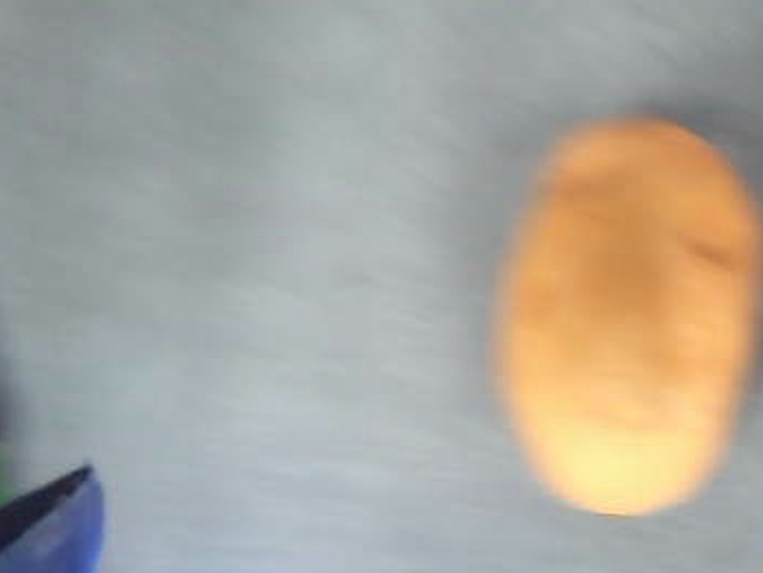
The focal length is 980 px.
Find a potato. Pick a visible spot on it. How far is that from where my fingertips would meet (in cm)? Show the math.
Where the fingertips would meet: at (449, 493), depth ~ 13.4 cm
Potato: at (632, 313), depth ~ 21.5 cm
Forward = object depth - fingertip depth = 21.5 - 13.4 = 8.1 cm
Right of the fingertips ~ 4.0 cm
Down from the fingertips ~ -2.3 cm
Total distance = sqrt(forward**2 + right**2 + down**2) = sqrt(8.1**2 + 4.0**2 + (-2.3)**2) = 9.3 cm
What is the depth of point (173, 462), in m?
0.32
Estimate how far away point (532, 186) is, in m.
0.29
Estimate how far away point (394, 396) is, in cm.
29.6
